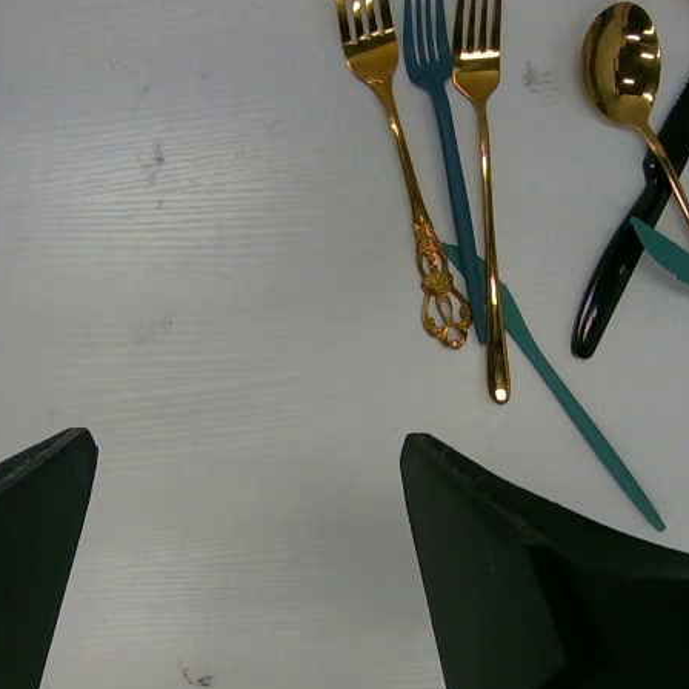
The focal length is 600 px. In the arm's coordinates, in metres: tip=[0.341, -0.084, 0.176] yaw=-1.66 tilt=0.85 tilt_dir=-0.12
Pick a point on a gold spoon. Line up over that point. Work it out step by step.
Gold spoon: at (626, 66)
Where the gripper would land: (247, 397)
Gap right in the image: about 0.177 m
Gap up in the image: about 0.158 m
Image right, in the arm's axes = (cos(yaw), sin(yaw)) = (cos(-1.66), sin(-1.66)) = (-0.089, -0.996)
Image up, in the arm's axes = (-sin(yaw), cos(yaw)) = (0.996, -0.089)
Move = gap right * image right + gap up * image up = 0.177 * (-0.089, -0.996) + 0.158 * (0.996, -0.089) = (0.142, -0.190) m
New position = tip + move = (0.341, -0.084) + (0.142, -0.190) = (0.483, -0.274) m
Distance to move = sqrt(0.142^2 + (-0.190)^2) = 0.237 m
Lined up before the move (within 0.02 m)? 0.237 >= 0.02, so no
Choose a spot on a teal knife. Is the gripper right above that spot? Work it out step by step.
Teal knife: at (568, 397)
Where the gripper would land: (247, 397)
Gap right in the image: about 0.165 m
Gap up in the image: about 0.002 m
Image right, in the arm's axes = (cos(yaw), sin(yaw)) = (cos(-1.66), sin(-1.66)) = (-0.089, -0.996)
Image up, in the arm's axes = (-sin(yaw), cos(yaw)) = (0.996, -0.089)
Move = gap right * image right + gap up * image up = 0.165 * (-0.089, -0.996) + 0.002 * (0.996, -0.089) = (-0.013, -0.165) m
New position = tip + move = (0.341, -0.084) + (-0.013, -0.165) = (0.328, -0.249) m
Distance to move = sqrt((-0.013)^2 + (-0.165)^2) = 0.166 m
Lined up (within 0.02 m)? 0.166 >= 0.02, so no
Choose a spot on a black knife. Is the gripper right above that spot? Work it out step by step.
Black knife: at (612, 283)
Where the gripper would land: (247, 397)
Gap right in the image: about 0.183 m
Gap up in the image: about 0.060 m
Image right, in the arm's axes = (cos(yaw), sin(yaw)) = (cos(-1.66), sin(-1.66)) = (-0.089, -0.996)
Image up, in the arm's axes = (-sin(yaw), cos(yaw)) = (0.996, -0.089)
Move = gap right * image right + gap up * image up = 0.183 * (-0.089, -0.996) + 0.060 * (0.996, -0.089) = (0.043, -0.188) m
New position = tip + move = (0.341, -0.084) + (0.043, -0.188) = (0.384, -0.272) m
Distance to move = sqrt(0.043^2 + (-0.188)^2) = 0.193 m
Lined up (within 0.02 m)? 0.193 >= 0.02, so no
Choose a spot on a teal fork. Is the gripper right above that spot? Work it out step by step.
Teal fork: at (448, 151)
Where the gripper would land: (247, 397)
Gap right in the image: about 0.098 m
Gap up in the image: about 0.123 m
Image right, in the arm's axes = (cos(yaw), sin(yaw)) = (cos(-1.66), sin(-1.66)) = (-0.089, -0.996)
Image up, in the arm's axes = (-sin(yaw), cos(yaw)) = (0.996, -0.089)
Move = gap right * image right + gap up * image up = 0.098 * (-0.089, -0.996) + 0.123 * (0.996, -0.089) = (0.114, -0.109) m
New position = tip + move = (0.341, -0.084) + (0.114, -0.109) = (0.455, -0.193) m
Distance to move = sqrt(0.114^2 + (-0.109)^2) = 0.158 m
Lined up (within 0.02 m)? 0.158 >= 0.02, so no
